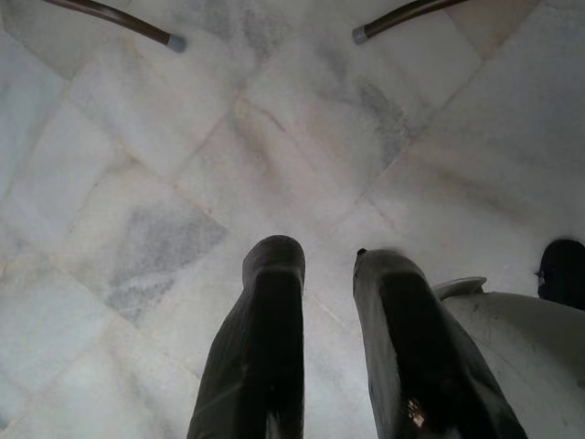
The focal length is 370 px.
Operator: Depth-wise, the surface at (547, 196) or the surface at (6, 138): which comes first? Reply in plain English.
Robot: The surface at (547, 196), I think.
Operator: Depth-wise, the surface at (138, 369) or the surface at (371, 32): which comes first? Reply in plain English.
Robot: The surface at (371, 32), I think.
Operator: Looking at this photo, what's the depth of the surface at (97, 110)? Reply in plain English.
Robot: It's 678 mm away.
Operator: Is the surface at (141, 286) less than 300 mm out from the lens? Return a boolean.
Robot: false
